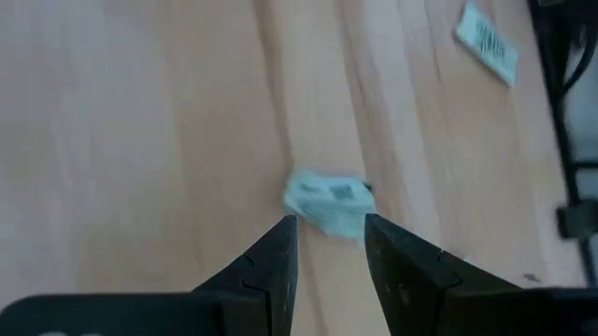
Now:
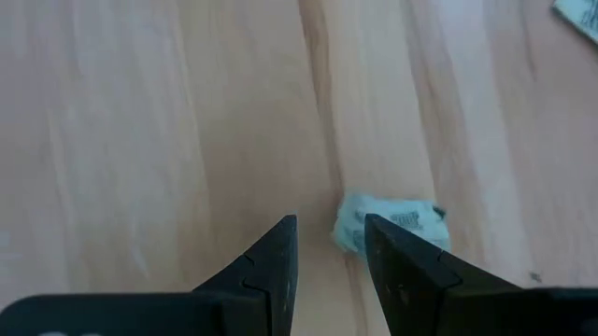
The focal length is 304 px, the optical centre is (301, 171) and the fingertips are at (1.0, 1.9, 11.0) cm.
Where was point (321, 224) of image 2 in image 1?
[274, 193]
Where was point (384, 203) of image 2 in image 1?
[324, 179]
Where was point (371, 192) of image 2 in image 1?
[314, 169]
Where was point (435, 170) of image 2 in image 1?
[365, 153]
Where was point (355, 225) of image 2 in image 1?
[302, 194]
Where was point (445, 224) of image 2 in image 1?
[372, 195]
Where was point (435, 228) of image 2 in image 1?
[364, 198]
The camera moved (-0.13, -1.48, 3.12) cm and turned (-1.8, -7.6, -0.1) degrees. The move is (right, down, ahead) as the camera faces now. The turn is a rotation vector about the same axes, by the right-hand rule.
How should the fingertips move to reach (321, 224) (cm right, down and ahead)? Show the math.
Same point in image 1: (274, 193)
Lens distortion: small
With the camera's turn undone = (274, 193) rotated by (1.8, 7.6, 0.1) degrees = (314, 183)
Shift in y = 183 − 224 = -41 px
Pixels from centre = 183 − 171 = 12 px
Depth = (focal length × move down − pixels from centre × move ahead) ÷ shift = (304 × (-1.48) − 12 × 3.12) ÷ (-41) = (-449.92 − 37.44) ÷ (-41) = -487.36 ÷ (-41) = 11.9 cm
Right of the camera = (x − centre x) × depth ÷ focal length = (321 − 301) × 11.9 ÷ 304 = 0.8 cm
Down from the camera = (y − centre y) × depth ÷ focal length = (224 − 171) × 11.9 ÷ 304 = 2.1 cm
From the fingertips = (right, down, depth) − fingertips = (0.8, 2.1, 11.9) − (1.0, 1.9, 11.0) = (-0.2, 0.2, 0.9) cm
Would closing now pinch that exact spot? maybe
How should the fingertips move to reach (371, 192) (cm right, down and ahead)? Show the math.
Same point in image 1: (314, 169)
Lens distortion: small
With the camera's turn undone = (314, 169) rotated by (1.8, 7.6, 0.1) degrees = (355, 159)
Shift in y = 159 − 192 = -33 px
Pixels from centre = 159 − 171 = -12 px
Depth = (focal length × move down − pixels from centre × move ahead) ÷ shift = (304 × (-1.48) − (-12) × 3.12) ÷ (-33) = (-449.92 − (-37.44)) ÷ (-33) = -412.48 ÷ (-33) = 12.5 cm
Right of the camera = (x − centre x) × depth ÷ focal length = (371 − 301) × 12.5 ÷ 304 = 2.9 cm
Down from the camera = (y − centre y) × depth ÷ focal length = (192 − 171) × 12.5 ÷ 304 = 0.9 cm
From the fingertips = (right, down, depth) − fingertips = (2.9, 0.9, 12.5) − (1.0, 1.9, 11.0) = (1.9, -1.0, 1.5) cm
Would closing now pinch that exact spot? no
